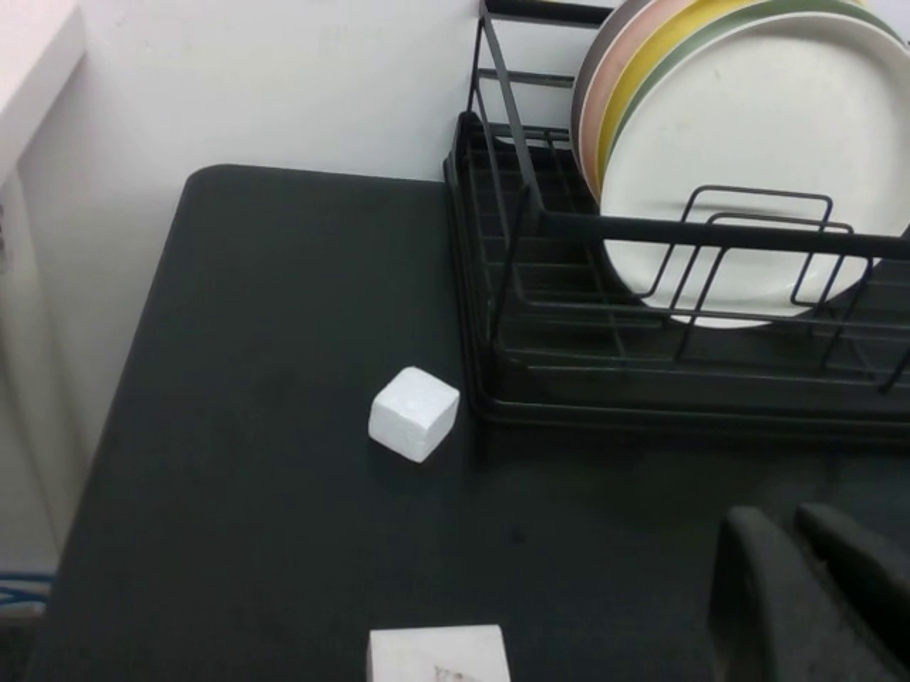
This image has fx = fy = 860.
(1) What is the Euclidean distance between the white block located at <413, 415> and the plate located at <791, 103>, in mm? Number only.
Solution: 306
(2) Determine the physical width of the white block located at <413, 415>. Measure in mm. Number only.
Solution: 43
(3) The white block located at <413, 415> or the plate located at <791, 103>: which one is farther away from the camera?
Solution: plate
